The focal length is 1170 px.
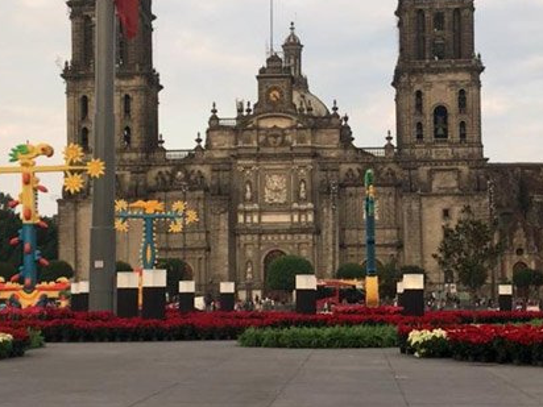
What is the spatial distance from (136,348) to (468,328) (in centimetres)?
763

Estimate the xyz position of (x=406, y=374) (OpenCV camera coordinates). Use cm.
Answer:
(199, 252, 1727)

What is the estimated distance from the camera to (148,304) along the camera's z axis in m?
32.6

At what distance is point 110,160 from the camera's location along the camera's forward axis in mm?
32534

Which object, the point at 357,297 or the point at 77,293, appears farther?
the point at 357,297

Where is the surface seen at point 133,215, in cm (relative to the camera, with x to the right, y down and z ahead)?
(-552, 48, 4691)

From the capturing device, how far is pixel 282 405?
1301cm

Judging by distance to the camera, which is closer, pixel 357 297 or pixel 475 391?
pixel 475 391

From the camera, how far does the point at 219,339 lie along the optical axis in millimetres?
30590

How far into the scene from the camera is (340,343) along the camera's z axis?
25.8 m

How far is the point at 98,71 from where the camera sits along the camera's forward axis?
106ft

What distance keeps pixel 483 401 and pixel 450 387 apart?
1.73 meters

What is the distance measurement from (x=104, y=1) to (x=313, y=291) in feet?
36.6

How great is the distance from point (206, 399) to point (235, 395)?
611mm

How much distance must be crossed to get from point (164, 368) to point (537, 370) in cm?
587

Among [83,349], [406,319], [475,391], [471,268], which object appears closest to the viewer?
[475,391]

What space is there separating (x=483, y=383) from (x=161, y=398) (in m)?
4.47

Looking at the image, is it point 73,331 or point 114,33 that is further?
point 114,33

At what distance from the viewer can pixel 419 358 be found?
21.2 meters

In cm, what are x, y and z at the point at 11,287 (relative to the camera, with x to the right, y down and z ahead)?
(-775, 251, 3485)

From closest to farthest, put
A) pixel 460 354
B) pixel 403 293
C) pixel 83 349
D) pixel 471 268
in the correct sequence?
pixel 460 354 < pixel 83 349 < pixel 403 293 < pixel 471 268

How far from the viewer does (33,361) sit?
20509mm

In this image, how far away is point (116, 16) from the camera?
35230 millimetres
